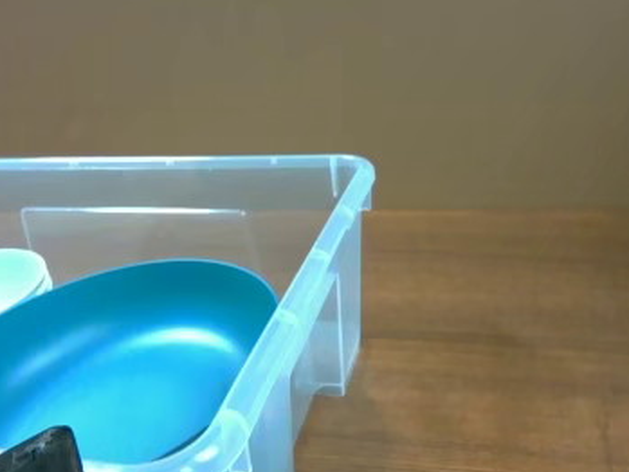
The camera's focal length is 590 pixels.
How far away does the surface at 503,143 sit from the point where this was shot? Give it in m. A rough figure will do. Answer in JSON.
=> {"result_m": 0.57}
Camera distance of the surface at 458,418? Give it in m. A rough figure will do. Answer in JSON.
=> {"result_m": 0.35}
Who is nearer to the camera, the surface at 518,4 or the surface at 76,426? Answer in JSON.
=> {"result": "surface at 76,426"}
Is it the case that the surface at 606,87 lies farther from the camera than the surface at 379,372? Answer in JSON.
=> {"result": true}
